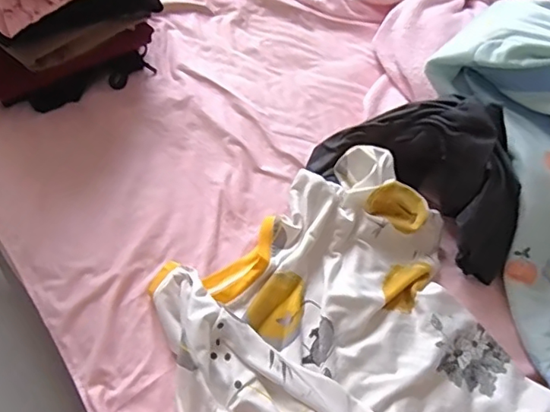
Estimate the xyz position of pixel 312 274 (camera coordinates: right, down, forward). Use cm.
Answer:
(4.2, 8.2, 65.7)

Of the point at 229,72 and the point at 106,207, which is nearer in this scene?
the point at 106,207

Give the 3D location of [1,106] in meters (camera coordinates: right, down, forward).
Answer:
(-0.381, -0.138, 0.680)

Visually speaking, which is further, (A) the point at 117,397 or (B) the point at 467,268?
(B) the point at 467,268

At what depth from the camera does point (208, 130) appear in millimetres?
729

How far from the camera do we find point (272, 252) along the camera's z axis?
656mm

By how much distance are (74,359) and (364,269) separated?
14.04 inches

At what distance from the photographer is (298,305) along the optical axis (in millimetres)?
639

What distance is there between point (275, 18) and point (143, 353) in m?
0.590

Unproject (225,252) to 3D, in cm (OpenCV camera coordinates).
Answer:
(-6.5, 5.7, 65.6)

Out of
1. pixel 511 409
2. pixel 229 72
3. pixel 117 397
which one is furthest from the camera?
pixel 229 72

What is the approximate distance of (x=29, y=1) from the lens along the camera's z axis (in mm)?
559

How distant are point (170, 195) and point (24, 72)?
24.3 centimetres

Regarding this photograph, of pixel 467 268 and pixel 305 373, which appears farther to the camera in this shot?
pixel 467 268

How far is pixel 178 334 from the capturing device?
22.53 inches

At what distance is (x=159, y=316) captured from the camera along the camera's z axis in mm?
582

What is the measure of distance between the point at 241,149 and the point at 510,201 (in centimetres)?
33.7

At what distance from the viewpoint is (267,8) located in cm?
88.6

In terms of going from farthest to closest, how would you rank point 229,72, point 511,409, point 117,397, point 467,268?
point 229,72
point 467,268
point 511,409
point 117,397

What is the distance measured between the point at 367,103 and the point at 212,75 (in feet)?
0.793

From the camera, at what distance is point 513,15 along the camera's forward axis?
2.466ft

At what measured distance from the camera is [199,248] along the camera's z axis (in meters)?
0.650

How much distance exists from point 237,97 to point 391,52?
0.838 ft
